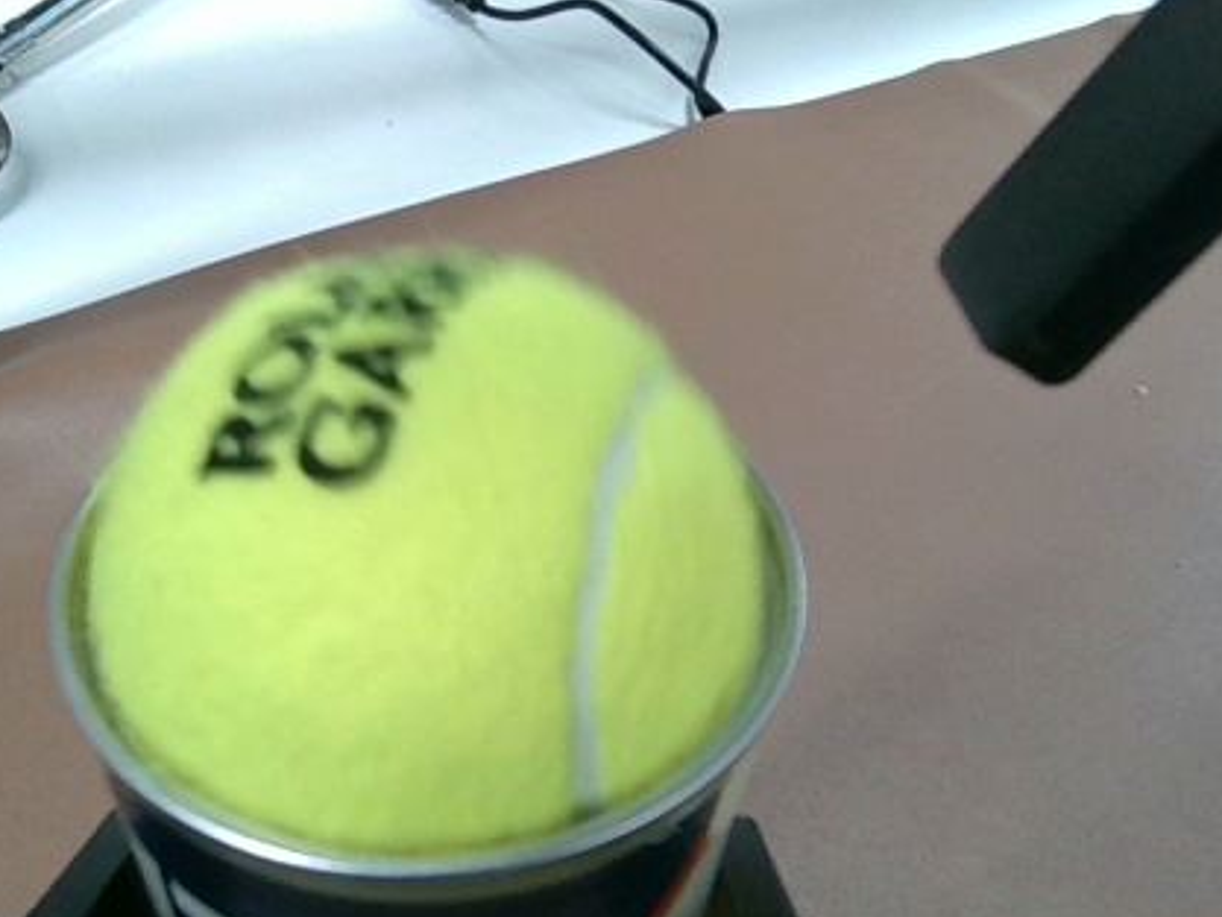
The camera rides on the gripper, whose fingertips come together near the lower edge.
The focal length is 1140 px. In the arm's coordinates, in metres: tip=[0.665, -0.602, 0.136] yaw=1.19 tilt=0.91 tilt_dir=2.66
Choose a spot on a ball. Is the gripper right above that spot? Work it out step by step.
Ball: pixel (426, 572)
Where the gripper would land: (433, 904)
Error right in the picture: about -0.006 m
Error up in the picture: about -0.013 m (as if seen from straight overhead; perspective puts the point's pixel above the landing spot)
Picture right, in the arm's axes = (cos(yaw), sin(yaw)) = (cos(1.19), sin(1.19)) = (0.372, 0.928)
Picture up, in the arm's axes = (-sin(yaw), cos(yaw)) = (-0.928, 0.372)
Move = error right * picture right + error up * picture up = -0.006 * (0.372, 0.928) + (-0.013) * (-0.928, 0.372) = (0.010, -0.010) m
Goal = tip + move = (0.665, -0.602) + (0.010, -0.010) = (0.675, -0.612) m
Distance to move = sqrt(0.010^2 + (-0.010)^2) = 0.014 m
Lined up (within 0.02 m)? 0.014 < 0.02, so yes
